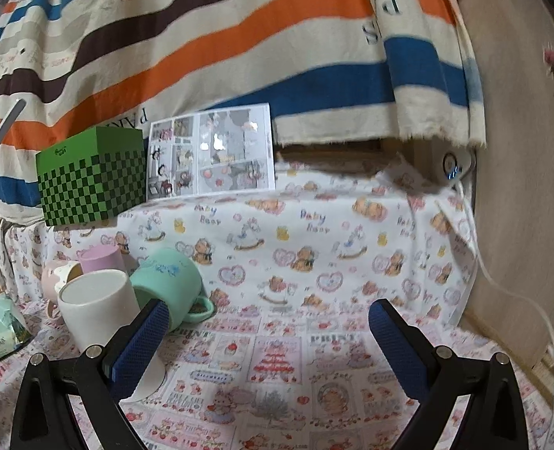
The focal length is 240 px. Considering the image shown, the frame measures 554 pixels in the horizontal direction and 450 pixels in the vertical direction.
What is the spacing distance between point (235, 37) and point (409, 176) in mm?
391

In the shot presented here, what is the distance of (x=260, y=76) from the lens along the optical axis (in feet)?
1.161

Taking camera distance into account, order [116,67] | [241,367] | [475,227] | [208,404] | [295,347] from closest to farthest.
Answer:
[208,404]
[241,367]
[295,347]
[475,227]
[116,67]

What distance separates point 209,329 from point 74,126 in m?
0.442

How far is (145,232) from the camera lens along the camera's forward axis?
11.70 inches

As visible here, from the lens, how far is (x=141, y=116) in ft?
1.265

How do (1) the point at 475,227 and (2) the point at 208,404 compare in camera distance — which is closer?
(2) the point at 208,404

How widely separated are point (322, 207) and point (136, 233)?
25.4cm

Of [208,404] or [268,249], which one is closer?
[208,404]

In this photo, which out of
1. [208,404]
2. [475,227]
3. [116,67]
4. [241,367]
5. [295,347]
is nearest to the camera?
[208,404]

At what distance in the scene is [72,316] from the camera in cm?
12.5

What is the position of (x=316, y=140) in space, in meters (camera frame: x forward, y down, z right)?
(0.327, -0.121, 0.057)

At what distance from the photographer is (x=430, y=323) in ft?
0.806

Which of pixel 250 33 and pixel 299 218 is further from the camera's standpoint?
pixel 250 33

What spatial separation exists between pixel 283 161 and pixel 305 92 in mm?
122

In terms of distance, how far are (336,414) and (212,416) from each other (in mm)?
105

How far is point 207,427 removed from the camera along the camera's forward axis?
0.139 meters

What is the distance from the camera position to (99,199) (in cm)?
26.5

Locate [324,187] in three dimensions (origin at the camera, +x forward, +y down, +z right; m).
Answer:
(0.380, -0.061, 0.077)

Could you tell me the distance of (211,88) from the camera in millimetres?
373

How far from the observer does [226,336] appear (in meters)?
0.263

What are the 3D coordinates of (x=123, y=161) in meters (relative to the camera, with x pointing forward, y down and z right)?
(0.308, -0.101, -0.237)

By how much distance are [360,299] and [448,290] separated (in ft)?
0.538
